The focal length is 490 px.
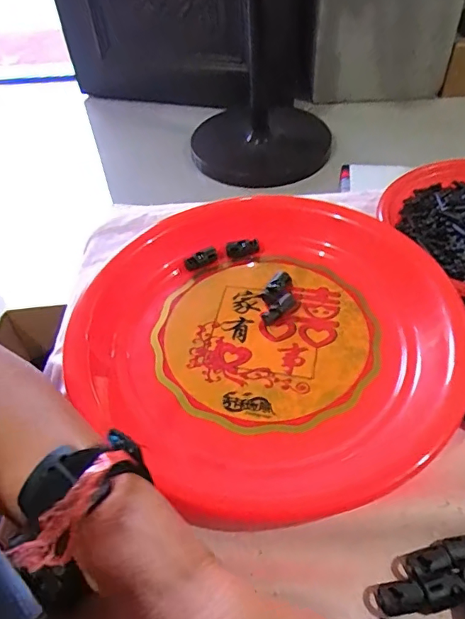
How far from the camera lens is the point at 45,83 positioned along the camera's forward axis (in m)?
1.760

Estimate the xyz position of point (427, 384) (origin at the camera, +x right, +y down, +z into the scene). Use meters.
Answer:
(0.120, 0.046, 0.302)

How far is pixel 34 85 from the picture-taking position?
182.2 cm

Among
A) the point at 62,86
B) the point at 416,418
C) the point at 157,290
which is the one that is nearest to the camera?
the point at 416,418

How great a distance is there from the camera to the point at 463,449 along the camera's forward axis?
287mm

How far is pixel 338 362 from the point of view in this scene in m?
0.330

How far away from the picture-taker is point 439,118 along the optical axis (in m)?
1.418

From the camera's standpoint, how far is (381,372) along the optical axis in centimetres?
32.4

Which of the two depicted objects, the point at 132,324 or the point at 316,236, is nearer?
the point at 132,324

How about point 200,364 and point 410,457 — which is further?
point 200,364

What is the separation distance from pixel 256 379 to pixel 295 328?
4.9 cm

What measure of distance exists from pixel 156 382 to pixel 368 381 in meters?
0.140

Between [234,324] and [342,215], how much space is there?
0.424 feet

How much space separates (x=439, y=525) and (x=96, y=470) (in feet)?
0.584

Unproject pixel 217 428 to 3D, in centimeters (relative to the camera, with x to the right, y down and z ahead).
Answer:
(-0.9, 7.4, 30.6)

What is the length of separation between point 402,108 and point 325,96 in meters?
0.241

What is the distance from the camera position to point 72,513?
0.201 meters

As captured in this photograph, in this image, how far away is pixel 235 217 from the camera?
1.327ft

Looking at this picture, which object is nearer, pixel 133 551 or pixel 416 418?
pixel 133 551

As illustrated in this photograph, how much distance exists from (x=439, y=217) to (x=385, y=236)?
5.3cm

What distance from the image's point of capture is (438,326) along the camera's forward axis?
326mm

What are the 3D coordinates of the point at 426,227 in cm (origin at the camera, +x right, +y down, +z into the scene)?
(15.6, -6.6, 39.6)

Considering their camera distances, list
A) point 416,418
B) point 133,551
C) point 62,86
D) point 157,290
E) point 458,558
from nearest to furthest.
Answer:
1. point 133,551
2. point 458,558
3. point 416,418
4. point 157,290
5. point 62,86
